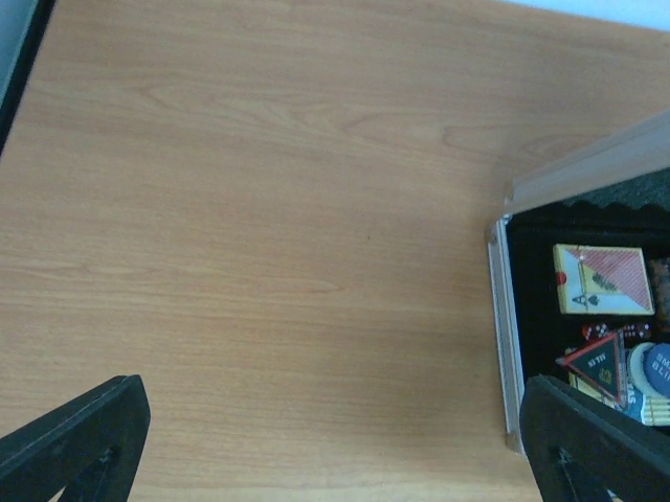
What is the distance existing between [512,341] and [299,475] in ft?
0.696

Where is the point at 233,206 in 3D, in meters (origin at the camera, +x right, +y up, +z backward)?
(-0.091, 0.044, -0.383)

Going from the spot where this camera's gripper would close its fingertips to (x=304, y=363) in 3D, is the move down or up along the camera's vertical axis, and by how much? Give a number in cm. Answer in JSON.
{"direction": "down", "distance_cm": 6.1}

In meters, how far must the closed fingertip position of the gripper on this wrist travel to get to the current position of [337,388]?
0.270

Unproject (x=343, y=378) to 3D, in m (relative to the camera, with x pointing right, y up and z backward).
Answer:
(0.011, -0.108, -0.355)

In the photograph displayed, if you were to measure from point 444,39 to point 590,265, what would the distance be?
0.966 ft

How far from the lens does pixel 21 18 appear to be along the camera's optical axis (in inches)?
17.21

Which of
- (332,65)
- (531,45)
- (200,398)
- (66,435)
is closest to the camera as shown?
(66,435)

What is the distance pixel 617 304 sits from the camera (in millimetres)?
376

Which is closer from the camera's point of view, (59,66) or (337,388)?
(337,388)

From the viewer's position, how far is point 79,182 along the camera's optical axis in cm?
37.1

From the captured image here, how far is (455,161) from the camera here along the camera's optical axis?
426mm

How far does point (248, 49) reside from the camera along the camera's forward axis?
43.1cm

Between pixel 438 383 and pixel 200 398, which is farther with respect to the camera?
pixel 438 383

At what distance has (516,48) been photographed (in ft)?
1.568

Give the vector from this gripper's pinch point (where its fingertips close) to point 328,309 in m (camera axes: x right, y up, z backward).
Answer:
(-0.003, -0.016, -0.274)

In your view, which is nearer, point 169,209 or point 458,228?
point 169,209

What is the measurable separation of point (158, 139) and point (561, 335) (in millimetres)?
420

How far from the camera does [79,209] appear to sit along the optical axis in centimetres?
36.4

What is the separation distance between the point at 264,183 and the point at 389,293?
0.158 meters

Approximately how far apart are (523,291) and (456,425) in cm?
13.6

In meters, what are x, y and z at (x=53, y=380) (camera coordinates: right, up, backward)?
(-0.223, -0.102, -0.326)

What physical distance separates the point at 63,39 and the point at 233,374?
1.228 feet

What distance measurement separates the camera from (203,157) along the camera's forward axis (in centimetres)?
39.2

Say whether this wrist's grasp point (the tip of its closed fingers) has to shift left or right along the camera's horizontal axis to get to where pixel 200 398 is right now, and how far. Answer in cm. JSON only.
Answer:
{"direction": "left", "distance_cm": 10.8}

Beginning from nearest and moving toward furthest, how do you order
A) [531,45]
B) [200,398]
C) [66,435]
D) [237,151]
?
1. [66,435]
2. [200,398]
3. [237,151]
4. [531,45]

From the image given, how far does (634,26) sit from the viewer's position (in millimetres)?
512
